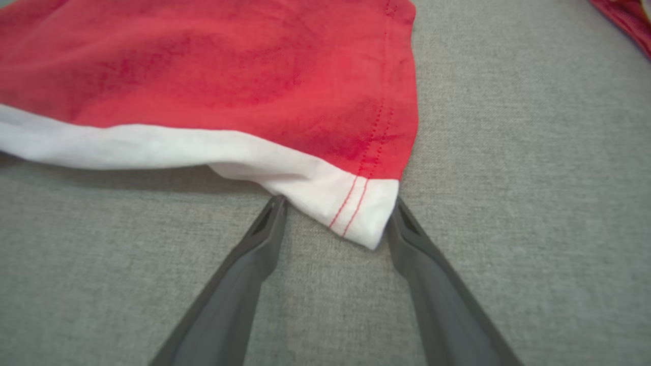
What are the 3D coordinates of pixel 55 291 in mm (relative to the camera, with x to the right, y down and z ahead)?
(-109, 44, 95)

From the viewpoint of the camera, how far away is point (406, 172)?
0.10m

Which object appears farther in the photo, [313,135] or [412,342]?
[313,135]

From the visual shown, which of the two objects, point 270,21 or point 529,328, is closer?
point 529,328

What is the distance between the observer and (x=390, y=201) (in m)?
0.09

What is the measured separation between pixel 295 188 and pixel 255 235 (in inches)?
1.01

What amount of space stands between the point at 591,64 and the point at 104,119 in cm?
23.5

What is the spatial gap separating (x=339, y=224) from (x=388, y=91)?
0.215 ft

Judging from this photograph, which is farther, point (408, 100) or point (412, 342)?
point (408, 100)

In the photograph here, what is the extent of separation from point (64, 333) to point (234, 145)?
0.314 feet

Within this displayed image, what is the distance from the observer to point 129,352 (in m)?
0.08

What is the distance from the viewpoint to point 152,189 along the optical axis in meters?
0.11

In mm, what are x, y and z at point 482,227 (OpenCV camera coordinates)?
(58, 17, 91)

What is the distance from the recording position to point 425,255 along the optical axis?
73mm

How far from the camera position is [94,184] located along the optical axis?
117mm

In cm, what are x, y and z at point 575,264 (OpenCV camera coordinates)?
(8.5, 2.8, 8.2)

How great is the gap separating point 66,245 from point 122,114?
6.3cm

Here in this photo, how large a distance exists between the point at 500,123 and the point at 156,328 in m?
0.16

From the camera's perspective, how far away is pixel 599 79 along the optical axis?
118 millimetres

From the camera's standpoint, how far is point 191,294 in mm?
91

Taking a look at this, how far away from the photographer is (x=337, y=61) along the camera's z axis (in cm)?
12.0
